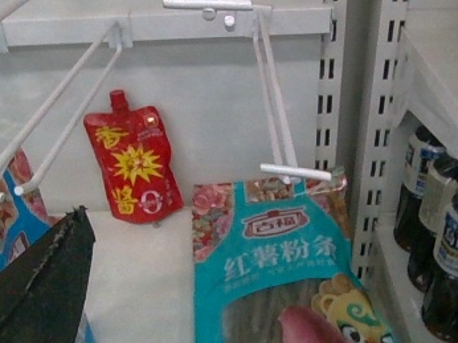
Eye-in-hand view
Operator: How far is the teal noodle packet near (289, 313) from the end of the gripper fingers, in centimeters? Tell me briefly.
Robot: From the fingertips, the distance to the teal noodle packet near (289, 313) comes to 43.0 cm.
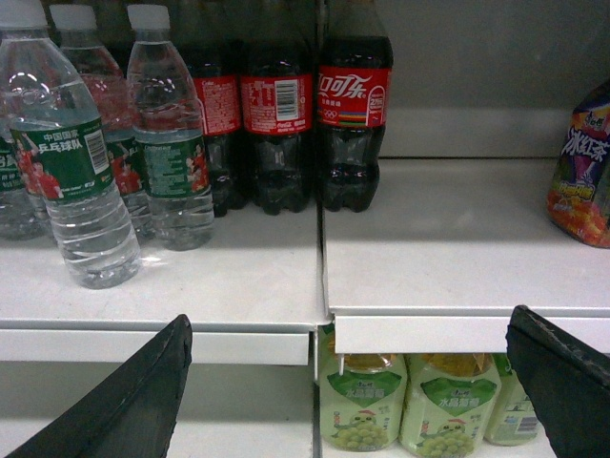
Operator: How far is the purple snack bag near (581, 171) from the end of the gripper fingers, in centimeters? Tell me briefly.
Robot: From the fingertips, the distance to the purple snack bag near (581, 171) comes to 39.5 cm.
